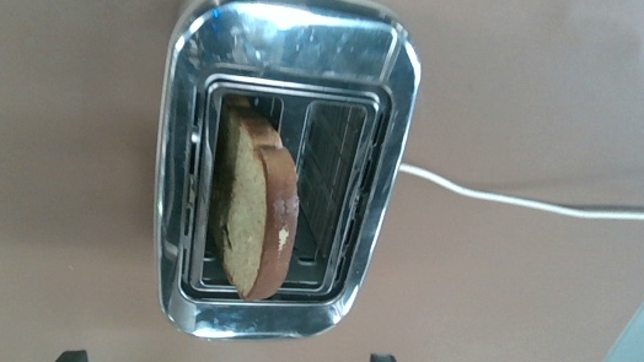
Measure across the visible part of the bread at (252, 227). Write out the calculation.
True span ≈ 11.3 cm
Endpoints: (247, 300), (261, 115)
Apparent span = √((261 − 247)² + (300 − 115)²) = 186 px
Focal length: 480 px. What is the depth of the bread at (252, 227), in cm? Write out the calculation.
Distance from the camera = focal length × true span ÷ apparent span = 480 × 11.3 ÷ 186 = 29.2 cm
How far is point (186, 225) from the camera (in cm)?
31.1
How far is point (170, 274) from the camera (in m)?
0.326
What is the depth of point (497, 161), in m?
0.533
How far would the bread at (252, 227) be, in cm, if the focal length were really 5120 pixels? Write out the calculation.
Distance from the camera = focal length × true span ÷ apparent span = 5120 × 11.3 ÷ 186 = 311.1 cm
